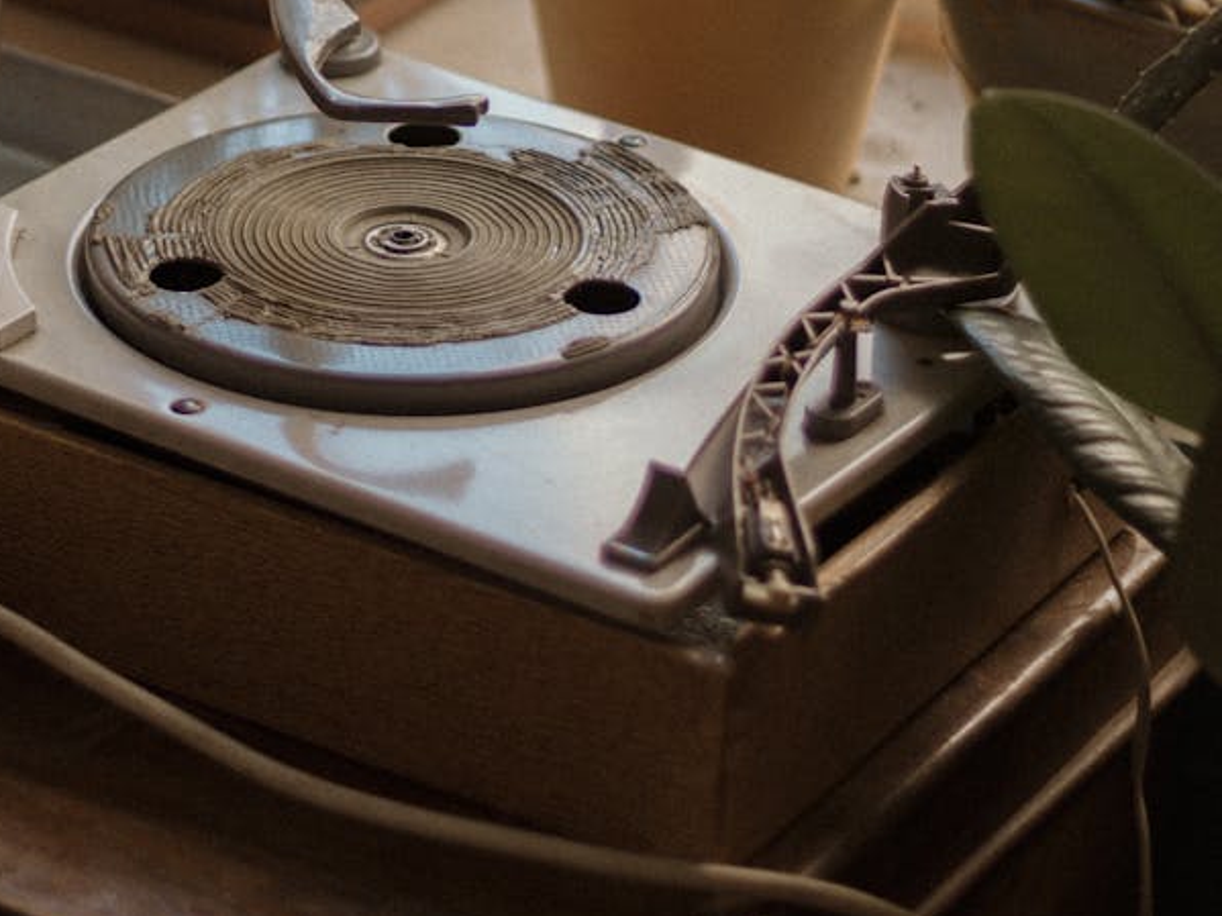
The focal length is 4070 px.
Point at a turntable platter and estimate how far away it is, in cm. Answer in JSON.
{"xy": [404, 264], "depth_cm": 117.1}
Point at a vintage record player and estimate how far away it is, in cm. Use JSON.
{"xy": [451, 433], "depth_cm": 109.7}
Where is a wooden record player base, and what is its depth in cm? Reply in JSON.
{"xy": [441, 617], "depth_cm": 106.0}
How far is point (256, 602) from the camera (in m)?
1.090
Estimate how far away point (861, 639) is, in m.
1.083
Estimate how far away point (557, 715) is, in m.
1.050
